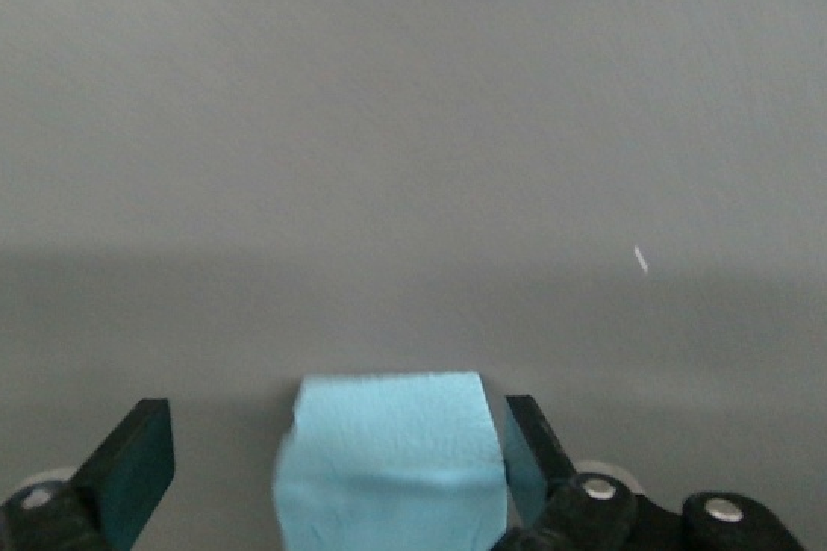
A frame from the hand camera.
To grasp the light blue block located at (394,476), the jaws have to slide right.
